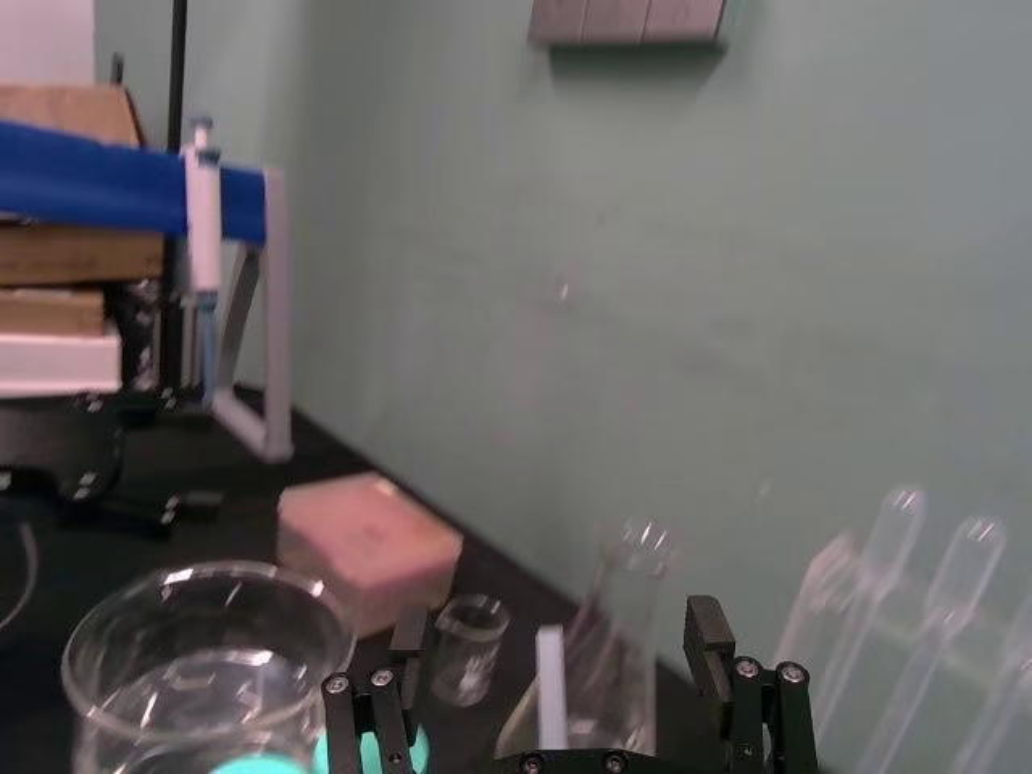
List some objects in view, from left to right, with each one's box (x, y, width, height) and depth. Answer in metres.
- cardboard box: [0, 85, 163, 202], 1.523 m
- cardboard box: [0, 289, 105, 48], 1.508 m
- white box: [0, 327, 121, 71], 1.477 m
- glass beaker: [61, 561, 294, 213], 0.264 m
- pink box: [277, 474, 186, 163], 0.432 m
- small glass beaker: [432, 595, 78, 111], 0.399 m
- glass beaker: [495, 521, 177, 237], 0.303 m
- plastic transfer pipette: [858, 518, 148, 256], 0.546 m

